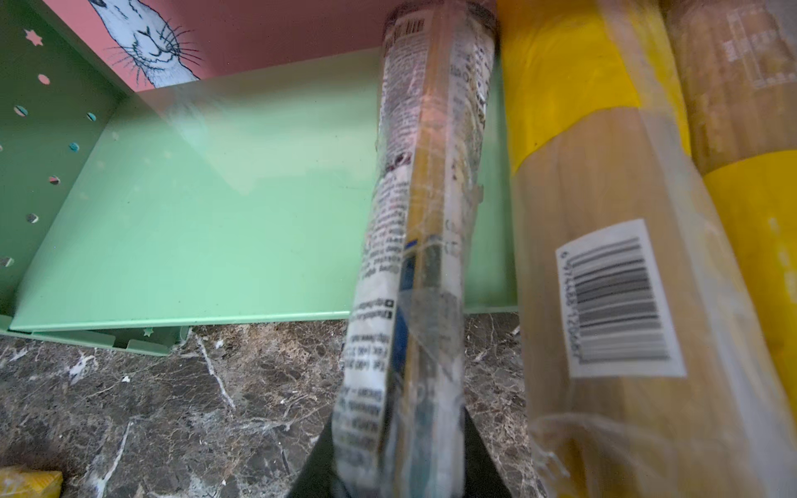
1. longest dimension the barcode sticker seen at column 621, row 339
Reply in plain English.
The true length of the barcode sticker seen at column 621, row 339, not its pixel size, is 3.8 centimetres.
